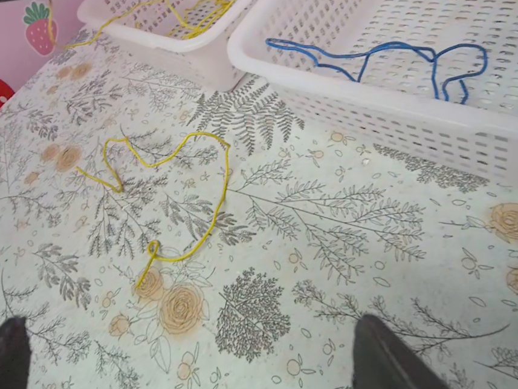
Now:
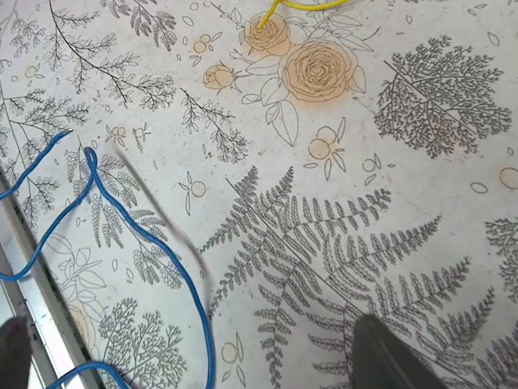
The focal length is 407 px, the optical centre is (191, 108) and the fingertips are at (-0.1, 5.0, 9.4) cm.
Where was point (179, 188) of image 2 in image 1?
out of view
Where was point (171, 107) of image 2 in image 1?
[88, 358]
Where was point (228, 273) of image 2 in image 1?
out of view
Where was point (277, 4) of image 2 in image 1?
[153, 259]
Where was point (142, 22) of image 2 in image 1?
[68, 289]
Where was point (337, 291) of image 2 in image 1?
out of view
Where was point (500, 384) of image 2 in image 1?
out of view
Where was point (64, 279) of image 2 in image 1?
out of view
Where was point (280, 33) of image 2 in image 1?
[157, 282]
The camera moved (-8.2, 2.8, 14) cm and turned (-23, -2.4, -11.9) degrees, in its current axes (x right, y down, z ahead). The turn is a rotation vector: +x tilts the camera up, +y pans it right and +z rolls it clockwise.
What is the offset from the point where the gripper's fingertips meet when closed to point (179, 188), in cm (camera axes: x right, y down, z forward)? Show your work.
In image 1: out of view, so can't triangulate
Depth: about 22.4 cm
Right of the camera: about -0.7 cm
Down from the camera: about 4.1 cm
Offset = (right, down, depth) - fingertips = (-0.7, 4.1, 22.4) - (-0.1, 5.0, 9.4) = (-0.6, -0.9, 13.0) cm
Would the fingertips close on that exact spot? no
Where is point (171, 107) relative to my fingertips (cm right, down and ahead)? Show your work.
In image 1: (88, 358)
Lens distortion: small
With the camera's turn undone = (88, 358) rotated by (23, 2.4, 11.9) degrees = (91, 149)
Disparity in x = 91 - 171 = -80 px
Pixels from centre = 91 - 191 = -100 px
Depth = (focal length * move right - pixels from centre * move ahead) / disparity = (407 * (-8.2) - (-100) * 14) / (-80) = (-3337.4 - (-1400)) / (-80) = -1937.4 / (-80) = 24.2 cm
Right of the camera = (x - centre x) * depth / focal length = (171 - 191) * 24.2 / 407 = -1.2 cm
Down from the camera = (y - centre y) * depth / focal length = (107 - 108) * 24.2 / 407 = -0.1 cm
Offset = (right, down, depth) - fingertips = (-1.2, -0.1, 24.2) - (-0.1, 5.0, 9.4) = (-1.1, -5.1, 14.8) cm
Would the fingertips close on that exact spot? no
